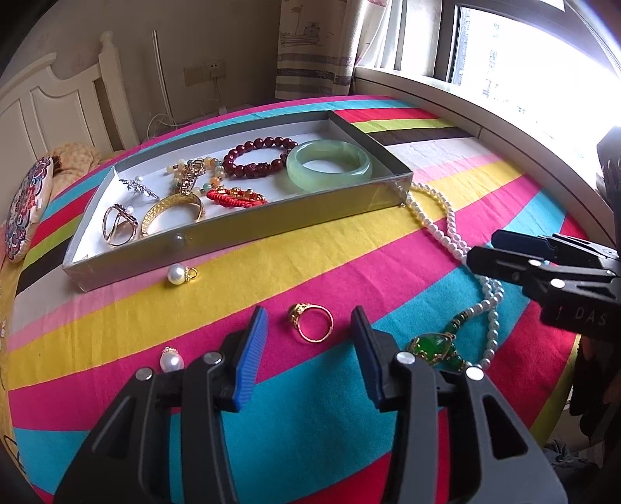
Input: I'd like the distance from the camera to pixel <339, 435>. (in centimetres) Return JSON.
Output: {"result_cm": 9.0}
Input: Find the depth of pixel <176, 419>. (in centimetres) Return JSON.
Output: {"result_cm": 8.9}
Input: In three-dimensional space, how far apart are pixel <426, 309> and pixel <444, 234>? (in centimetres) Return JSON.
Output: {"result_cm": 7.5}
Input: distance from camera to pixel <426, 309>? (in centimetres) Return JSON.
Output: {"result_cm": 13.2}
